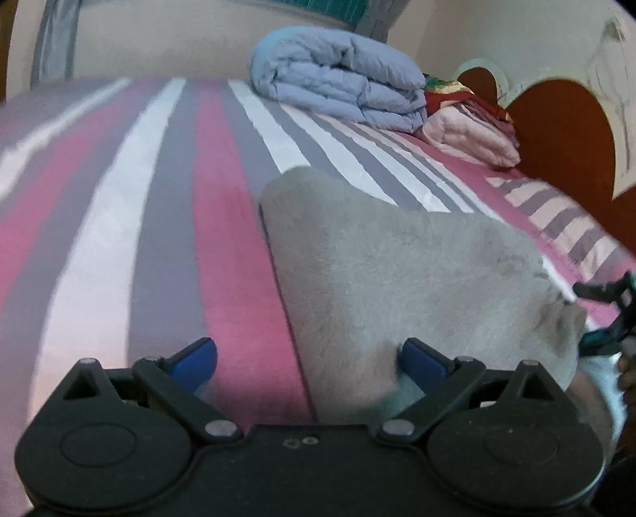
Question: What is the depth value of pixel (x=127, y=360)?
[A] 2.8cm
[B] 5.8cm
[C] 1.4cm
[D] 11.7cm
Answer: D

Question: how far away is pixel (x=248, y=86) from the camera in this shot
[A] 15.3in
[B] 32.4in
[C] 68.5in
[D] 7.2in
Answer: B

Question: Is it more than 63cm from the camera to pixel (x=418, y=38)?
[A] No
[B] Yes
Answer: B

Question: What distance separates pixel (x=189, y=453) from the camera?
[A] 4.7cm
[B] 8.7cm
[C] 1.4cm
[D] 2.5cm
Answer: A

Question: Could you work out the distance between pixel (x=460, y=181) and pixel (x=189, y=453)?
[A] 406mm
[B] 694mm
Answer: B

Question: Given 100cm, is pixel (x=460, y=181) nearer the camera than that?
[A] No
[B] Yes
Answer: B

